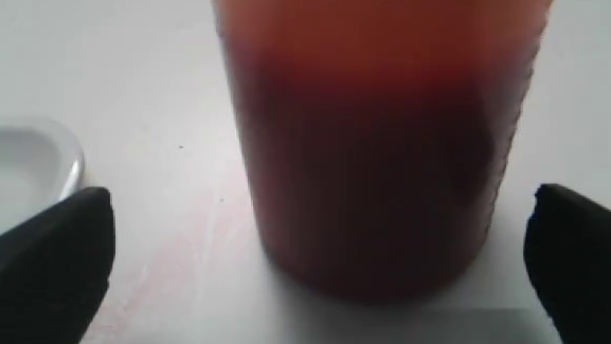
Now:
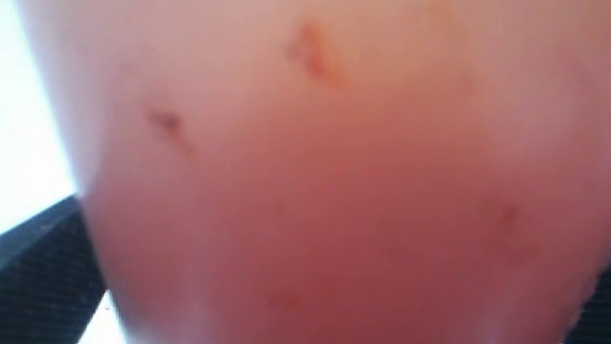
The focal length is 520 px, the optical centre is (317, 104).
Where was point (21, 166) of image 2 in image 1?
[80, 62]
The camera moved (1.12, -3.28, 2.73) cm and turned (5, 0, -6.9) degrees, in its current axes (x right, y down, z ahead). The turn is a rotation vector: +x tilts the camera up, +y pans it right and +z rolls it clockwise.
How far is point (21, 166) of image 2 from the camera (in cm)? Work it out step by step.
Same point in image 1: (80, 62)
Lens distortion: small
Corrected for the turn = (80, 62) rotated by (-5, 0, 6.9) degrees = (85, 79)
Disparity in y = 79 - 166 = -87 px
Pixels from centre = 79 - 104 = -25 px
Depth = (focal length * move down - pixels from centre * move ahead) / disparity = (520 * (-3.28) - (-25) * 2.73) / (-87) = (-1705.6 - (-68.25)) / (-87) = -1637.35 / (-87) = 18.8 cm
